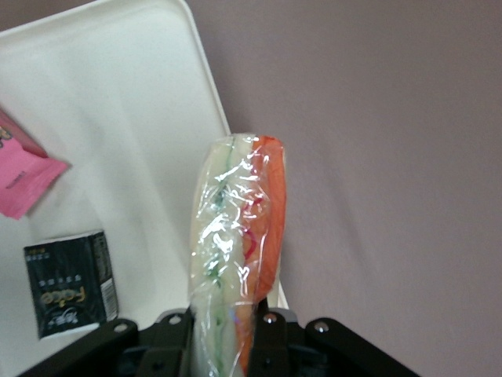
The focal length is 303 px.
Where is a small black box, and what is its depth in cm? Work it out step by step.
Pixel: (70, 284)
Edge pixels: (63, 237), (79, 328)
Size in the image = sqrt((79 - 63)^2 + (328 - 237)^2) = 92 px
Actual size ≈ 7.0 cm
Depth = focal length * actual size / size in the image = 303 * 7.0 / 92 = 23.1 cm
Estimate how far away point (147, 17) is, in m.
0.249
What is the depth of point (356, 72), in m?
0.253
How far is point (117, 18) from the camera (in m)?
0.249
